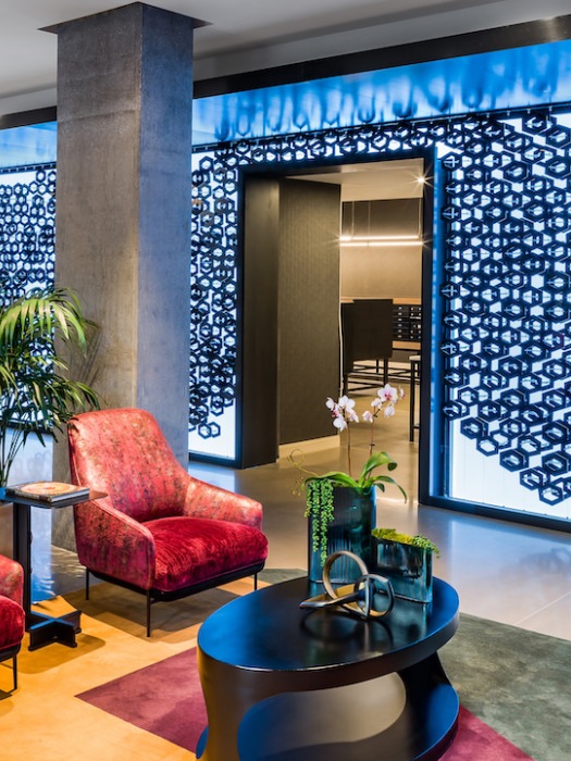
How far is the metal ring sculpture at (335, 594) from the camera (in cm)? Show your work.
Edges: (298, 604), (394, 604)
Physical size ≈ 32.0 cm
Size in the image = 394 − 298 = 96 px
Focal length ≈ 1030 px
Distance = focal length × physical size / size in the image = 1030 × 32.0 / 96 = 343.3 cm
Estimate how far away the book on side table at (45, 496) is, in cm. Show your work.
Edges: (4, 488), (96, 496)
Physical size ≈ 36.6 cm
Size in the image = √((96 − 4)² + (496 − 488)²) = 92 px
Distance = focal length × physical size / size in the image = 1030 × 36.6 / 92 = 409.8 cm
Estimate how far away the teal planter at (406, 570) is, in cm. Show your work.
Edges: (403, 543), (403, 599)
Physical size ≈ 19.6 cm
Size in the image = 599 − 543 = 56 px
Distance = focal length × physical size / size in the image = 1030 × 19.6 / 56 = 360.5 cm
